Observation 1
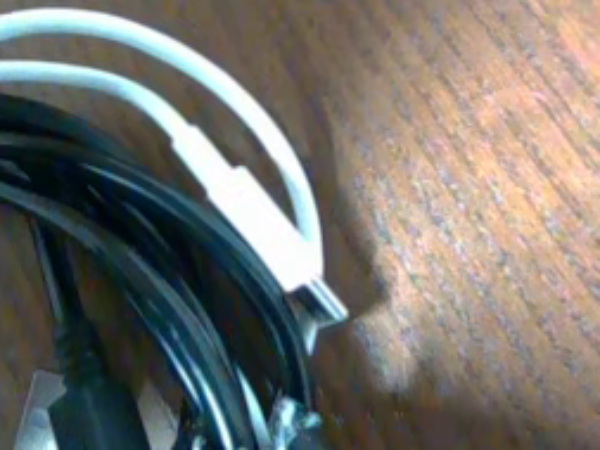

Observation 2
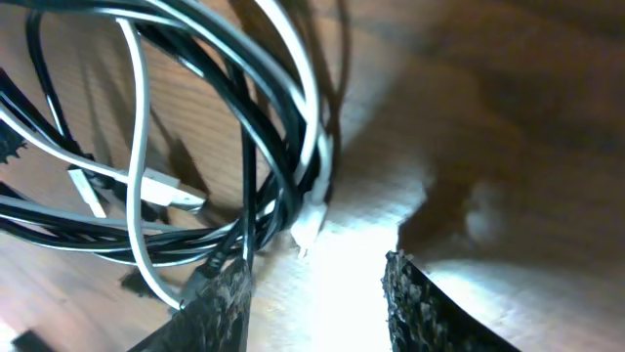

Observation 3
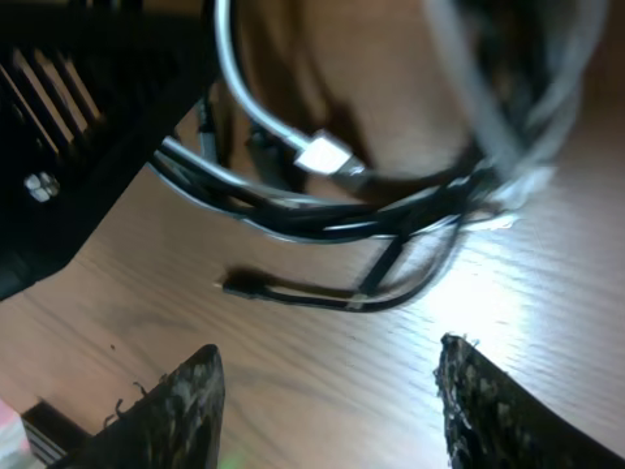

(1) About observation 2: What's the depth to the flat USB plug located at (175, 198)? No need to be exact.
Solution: Around 137 mm.
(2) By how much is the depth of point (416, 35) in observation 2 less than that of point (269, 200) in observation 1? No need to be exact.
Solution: 30 mm.
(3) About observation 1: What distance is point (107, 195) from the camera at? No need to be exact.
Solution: Around 106 mm.
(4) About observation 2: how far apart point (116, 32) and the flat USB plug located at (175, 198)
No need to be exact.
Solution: Around 71 mm.
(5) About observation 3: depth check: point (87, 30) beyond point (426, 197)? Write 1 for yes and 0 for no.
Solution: 0
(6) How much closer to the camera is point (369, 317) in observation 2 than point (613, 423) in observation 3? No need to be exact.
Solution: 28 mm.
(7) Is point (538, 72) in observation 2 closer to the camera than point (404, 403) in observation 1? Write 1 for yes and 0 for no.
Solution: 1
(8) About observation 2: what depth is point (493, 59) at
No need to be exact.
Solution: Around 71 mm.
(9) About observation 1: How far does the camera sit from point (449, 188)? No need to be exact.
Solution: Around 108 mm.
